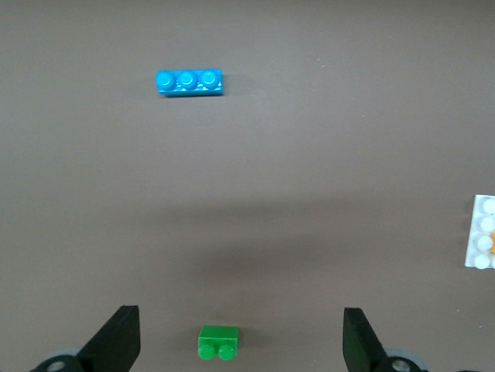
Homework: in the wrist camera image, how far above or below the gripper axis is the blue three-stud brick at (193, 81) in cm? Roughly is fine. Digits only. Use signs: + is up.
+18
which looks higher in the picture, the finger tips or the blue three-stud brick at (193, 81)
The blue three-stud brick at (193, 81)
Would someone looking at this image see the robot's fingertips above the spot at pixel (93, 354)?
Yes
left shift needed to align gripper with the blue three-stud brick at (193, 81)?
Yes
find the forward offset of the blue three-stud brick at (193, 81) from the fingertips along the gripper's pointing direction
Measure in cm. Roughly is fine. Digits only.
35
